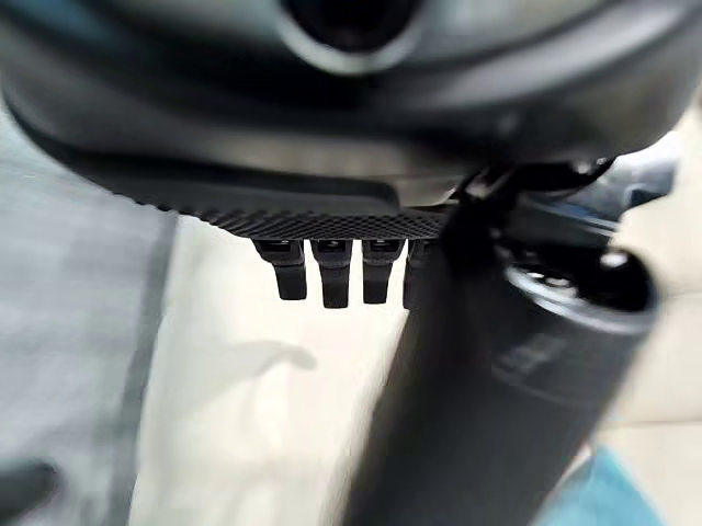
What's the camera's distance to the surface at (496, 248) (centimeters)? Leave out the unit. 5.7
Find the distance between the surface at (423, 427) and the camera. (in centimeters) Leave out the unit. 6.6
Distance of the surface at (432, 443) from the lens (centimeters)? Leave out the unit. 6.5
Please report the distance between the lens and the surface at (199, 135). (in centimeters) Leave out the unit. 5.0
